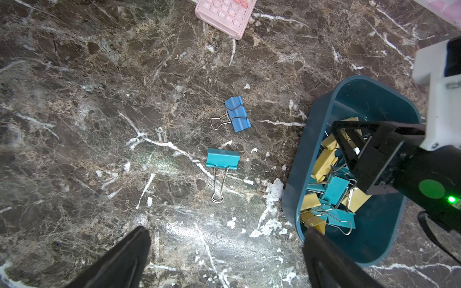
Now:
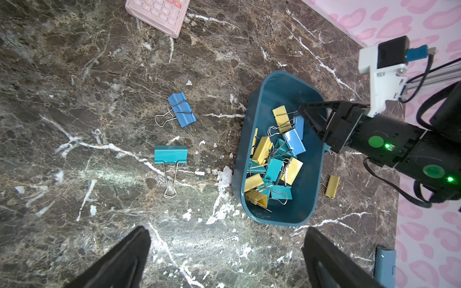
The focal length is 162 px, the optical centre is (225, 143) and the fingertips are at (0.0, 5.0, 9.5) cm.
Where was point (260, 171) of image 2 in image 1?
[317, 190]
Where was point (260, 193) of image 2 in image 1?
[316, 217]
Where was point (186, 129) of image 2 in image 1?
[239, 135]
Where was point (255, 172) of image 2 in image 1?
[311, 190]
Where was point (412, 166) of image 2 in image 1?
out of view
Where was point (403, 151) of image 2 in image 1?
out of view
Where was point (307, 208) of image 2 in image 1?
[378, 246]
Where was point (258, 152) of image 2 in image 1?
[318, 166]
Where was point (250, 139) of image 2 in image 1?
[314, 152]
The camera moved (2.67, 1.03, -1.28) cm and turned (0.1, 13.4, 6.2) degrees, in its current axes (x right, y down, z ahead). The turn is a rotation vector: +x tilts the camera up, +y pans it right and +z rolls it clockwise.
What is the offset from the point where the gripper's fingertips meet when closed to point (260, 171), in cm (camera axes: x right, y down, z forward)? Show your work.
In image 1: (317, 190)
Lens distortion: small
Without the rotation = (317, 190) rotated by (-0.1, -13.4, -6.2) degrees = (276, 178)
Disparity in x = 276 - 260 = 16 px
Pixels from centre = 276 - 225 = 51 px
Depth = (focal length * move right - pixels from centre * move ahead) / disparity = (162 * 2.67 - 51 * (-1.28)) / 16 = (432.54 - (-65.28)) / 16 = 497.82 / 16 = 31.1 cm
Right of the camera ≈ 6.8 cm
Down from the camera ≈ 5.0 cm
Offset = (right, down, depth) - fingertips = (6.8, 5.0, 31.1) - (0.0, 5.0, 9.5) = (6.8, 0.0, 21.6) cm
Between the fingers? no
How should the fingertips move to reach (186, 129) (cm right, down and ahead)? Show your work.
In image 1: (239, 135)
Lens distortion: small
Without the rotation = (239, 135) rotated by (-0.1, -13.4, -6.2) degrees = (200, 136)
Disparity in x = 200 - 186 = 14 px
Pixels from centre = 200 - 225 = -25 px
Depth = (focal length * move right - pixels from centre * move ahead) / disparity = (162 * 2.67 - (-25) * (-1.28)) / 14 = (432.54 - 32) / 14 = 400.54 / 14 = 28.6 cm
Right of the camera ≈ -6.8 cm
Down from the camera ≈ -2.3 cm
Offset = (right, down, depth) - fingertips = (-6.8, -2.3, 28.6) - (0.0, 5.0, 9.5) = (-6.8, -7.3, 19.1) cm
Between the fingers? no
